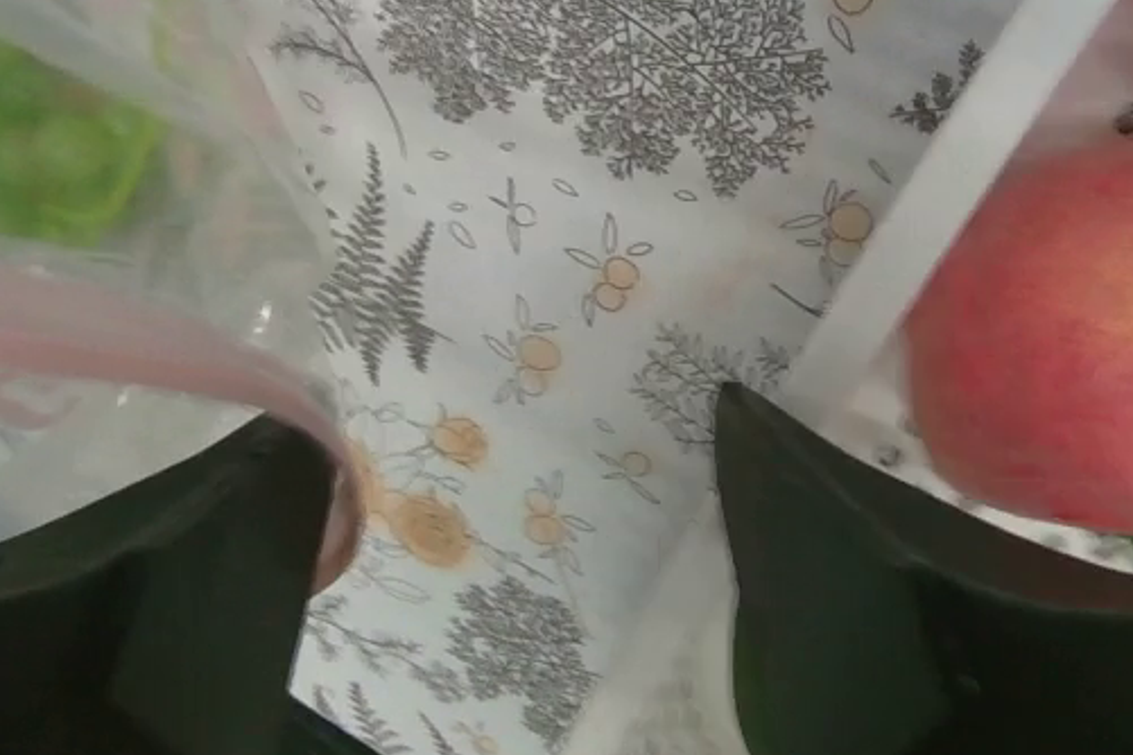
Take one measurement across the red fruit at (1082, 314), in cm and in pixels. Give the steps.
Actual span: about 6.5 cm
Edge pixels: (1082, 150), (1082, 525)
Span in the image = 525 - 150 = 375 px
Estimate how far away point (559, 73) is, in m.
0.23
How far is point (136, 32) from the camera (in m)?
0.27
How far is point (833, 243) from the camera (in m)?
0.22
